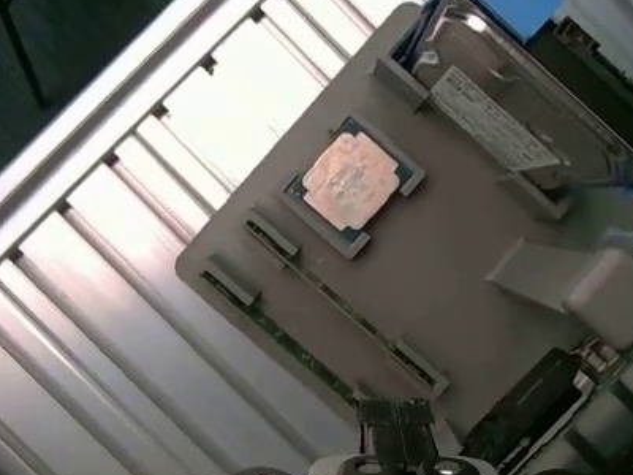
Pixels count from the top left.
how far away is the surface at 84,262 from the camera in this shot
I need it in inches. Format: JSON
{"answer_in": 14.7}
Tell me how far into the scene the surface at 140,285 sits, measured from the camera. I need it in inches. Format: JSON
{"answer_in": 14.7}
What's the distance to the surface at 130,59 from the camera position (inches)? Format: JSON
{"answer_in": 14.4}
